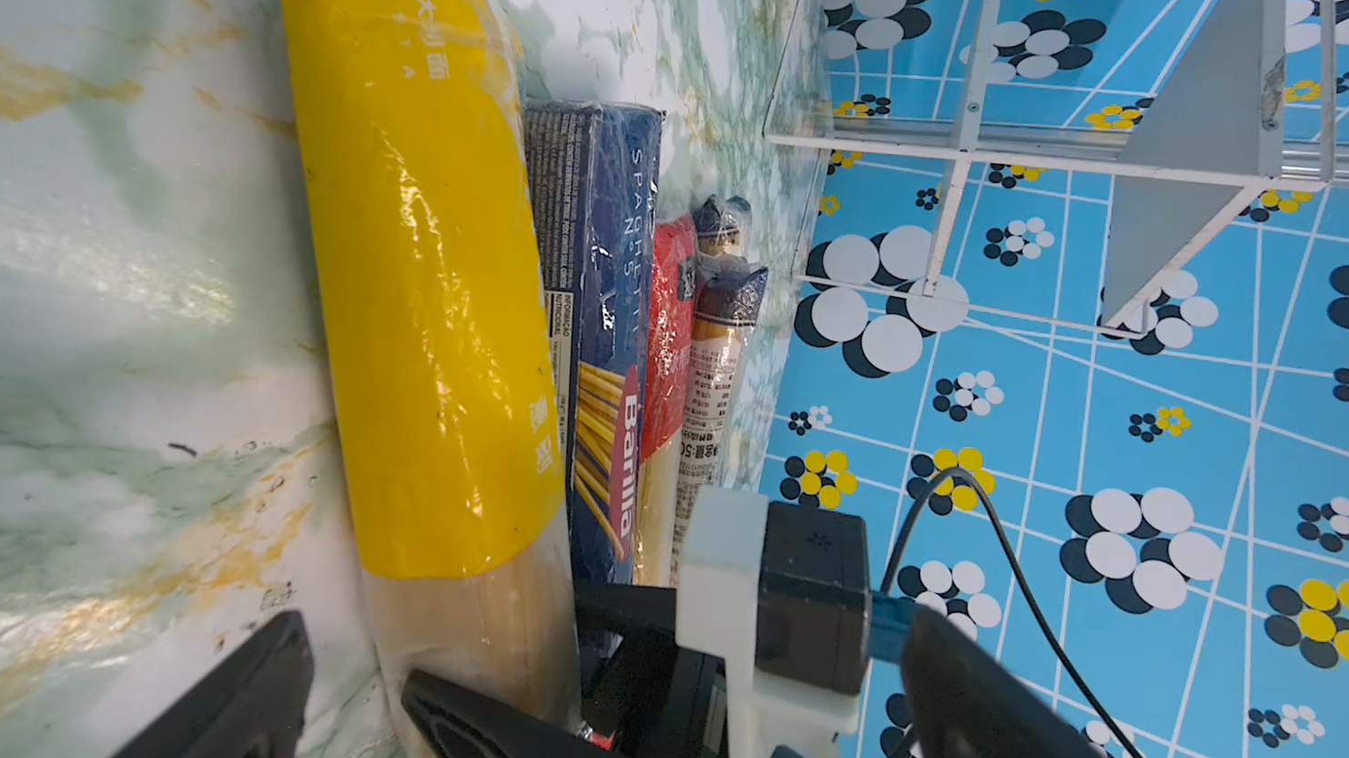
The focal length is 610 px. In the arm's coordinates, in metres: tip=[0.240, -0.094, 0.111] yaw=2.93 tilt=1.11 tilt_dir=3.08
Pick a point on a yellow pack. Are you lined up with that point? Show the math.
Yellow pack: at (400, 44)
Going straight down, the gripper lands at: (196, 464)
Offset right in the picture ≈ 0.040 m
Offset up in the picture ≈ 0.083 m
Picture right, in the arm's axes = (cos(yaw), sin(yaw)) = (cos(2.93), sin(2.93)) = (-0.978, 0.210)
Picture up, in the arm's axes = (-sin(yaw), cos(yaw)) = (-0.210, -0.978)
Move = offset right * picture right + offset up * picture up = 0.040 * (-0.978, 0.210) + 0.083 * (-0.210, -0.978) = (-0.057, -0.073) m
Target = tip + move = (0.240, -0.094) + (-0.057, -0.073) = (0.183, -0.167) m
Length of the move = sqrt((-0.057)^2 + (-0.073)^2) = 0.093 m
Lined up (within 0.02 m)? 0.093 >= 0.02, so no
